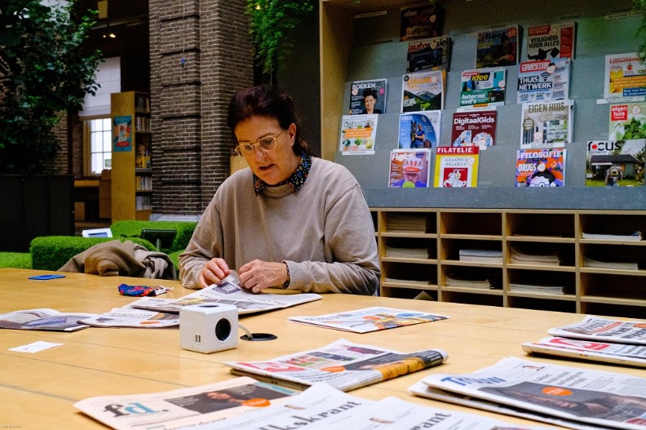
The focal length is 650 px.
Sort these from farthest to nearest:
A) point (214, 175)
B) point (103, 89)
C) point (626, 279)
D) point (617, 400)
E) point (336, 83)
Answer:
1. point (103, 89)
2. point (214, 175)
3. point (336, 83)
4. point (626, 279)
5. point (617, 400)

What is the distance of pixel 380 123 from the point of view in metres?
4.91

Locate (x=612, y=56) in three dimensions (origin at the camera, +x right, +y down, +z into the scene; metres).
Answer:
(1.83, -1.00, 4.13)

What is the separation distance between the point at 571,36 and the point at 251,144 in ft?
9.64

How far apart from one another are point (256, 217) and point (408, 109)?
2696 mm

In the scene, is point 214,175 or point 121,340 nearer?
point 121,340

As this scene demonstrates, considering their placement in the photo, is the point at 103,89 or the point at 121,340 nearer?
the point at 121,340

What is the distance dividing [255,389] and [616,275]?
3.57 m

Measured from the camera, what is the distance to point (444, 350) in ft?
4.25

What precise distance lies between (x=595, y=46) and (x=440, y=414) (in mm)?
3975

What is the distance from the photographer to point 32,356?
134 cm

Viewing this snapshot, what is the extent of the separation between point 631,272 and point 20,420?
11.5 ft

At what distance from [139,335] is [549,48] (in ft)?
12.2

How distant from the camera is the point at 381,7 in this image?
508 cm

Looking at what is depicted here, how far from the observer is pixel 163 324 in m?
1.61

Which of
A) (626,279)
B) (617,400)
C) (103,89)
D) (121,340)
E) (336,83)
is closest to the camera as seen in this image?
(617,400)

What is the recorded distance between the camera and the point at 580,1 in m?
4.34

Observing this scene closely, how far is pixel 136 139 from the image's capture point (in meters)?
12.4

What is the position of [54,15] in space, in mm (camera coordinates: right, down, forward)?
(-3532, -2615, 8586)

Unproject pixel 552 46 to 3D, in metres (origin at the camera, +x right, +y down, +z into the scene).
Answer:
(1.54, -1.13, 4.38)

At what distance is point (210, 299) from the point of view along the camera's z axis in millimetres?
1893

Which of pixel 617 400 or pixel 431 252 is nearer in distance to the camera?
pixel 617 400

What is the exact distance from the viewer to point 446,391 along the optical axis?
1.00m
